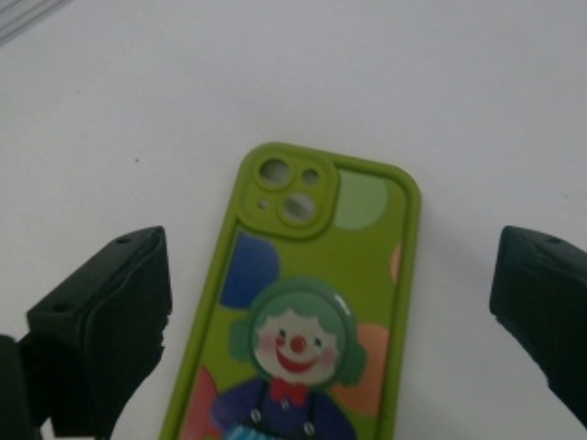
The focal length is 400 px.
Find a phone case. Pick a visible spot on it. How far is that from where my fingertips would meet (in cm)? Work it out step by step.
Where the fingertips would meet: pixel (326, 243), depth ~ 11.2 cm
Phone case: pixel (290, 371), depth ~ 13.8 cm
Ahead = object depth - fingertip depth = 13.8 - 11.2 = 2.6 cm
Right of the fingertips ~ -1.0 cm
Down from the fingertips ~ 4.6 cm
Distance = sqrt(ahead**2 + right**2 + down**2) = sqrt(2.6**2 + (-1.0)**2 + 4.6**2) = 5.4 cm
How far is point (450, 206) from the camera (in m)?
0.174
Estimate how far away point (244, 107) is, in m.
0.190
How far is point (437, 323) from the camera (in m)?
0.156
